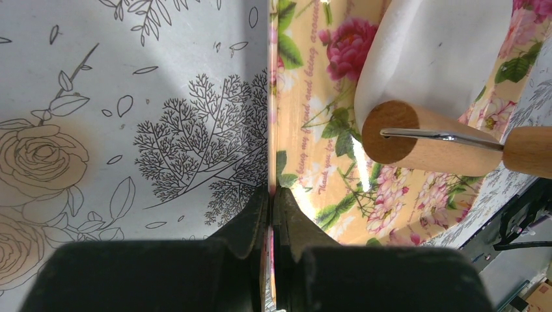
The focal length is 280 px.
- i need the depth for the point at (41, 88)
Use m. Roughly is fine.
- approximately 0.09 metres
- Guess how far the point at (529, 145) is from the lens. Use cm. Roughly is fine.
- approximately 12 centimetres
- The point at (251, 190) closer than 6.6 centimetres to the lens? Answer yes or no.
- no
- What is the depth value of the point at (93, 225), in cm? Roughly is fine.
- approximately 12 centimetres
